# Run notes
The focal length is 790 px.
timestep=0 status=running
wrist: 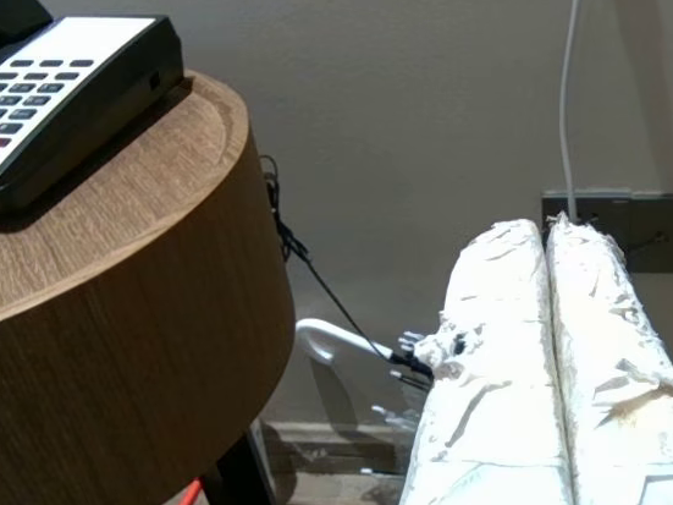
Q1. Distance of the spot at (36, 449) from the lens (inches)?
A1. The camera's distance to the spot at (36, 449) comes out to 16.2 in.

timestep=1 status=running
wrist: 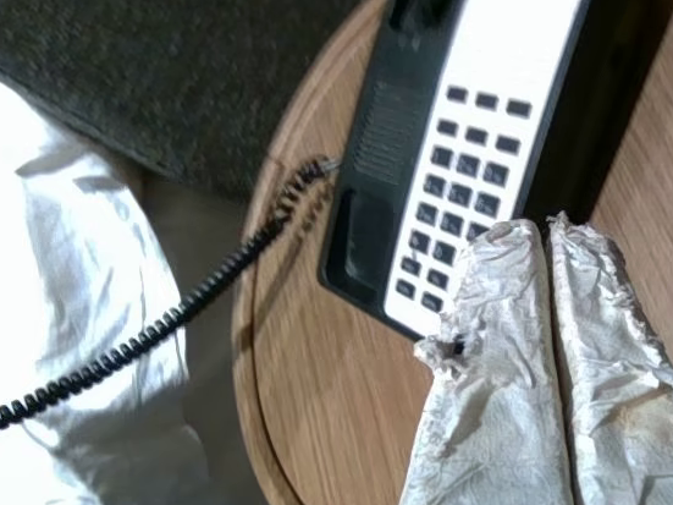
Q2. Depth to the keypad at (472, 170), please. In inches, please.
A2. The keypad at (472, 170) sits 15.1 in from the camera.

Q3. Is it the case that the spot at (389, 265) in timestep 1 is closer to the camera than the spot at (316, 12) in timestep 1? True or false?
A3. True

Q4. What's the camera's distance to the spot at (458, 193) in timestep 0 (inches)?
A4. The depth of the spot at (458, 193) in timestep 0 is 30.8 in.

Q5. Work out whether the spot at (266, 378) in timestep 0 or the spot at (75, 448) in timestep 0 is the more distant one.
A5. Given the spot at (266, 378) in timestep 0 and the spot at (75, 448) in timestep 0, the farther one from the lens is the spot at (266, 378) in timestep 0.

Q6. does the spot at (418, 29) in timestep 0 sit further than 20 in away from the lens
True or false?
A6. True

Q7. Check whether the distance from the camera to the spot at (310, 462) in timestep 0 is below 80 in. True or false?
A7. True

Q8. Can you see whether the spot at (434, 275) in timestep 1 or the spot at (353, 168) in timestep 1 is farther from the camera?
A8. Between the spot at (434, 275) in timestep 1 and the spot at (353, 168) in timestep 1, the greater distance from the camera belongs to the spot at (353, 168) in timestep 1.

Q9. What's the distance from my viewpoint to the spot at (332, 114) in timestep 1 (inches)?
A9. The distance between the lens and the spot at (332, 114) in timestep 1 is 22.2 in.

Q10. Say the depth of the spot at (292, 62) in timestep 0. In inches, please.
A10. Measured from the camera, the spot at (292, 62) in timestep 0 is 29.5 in away.

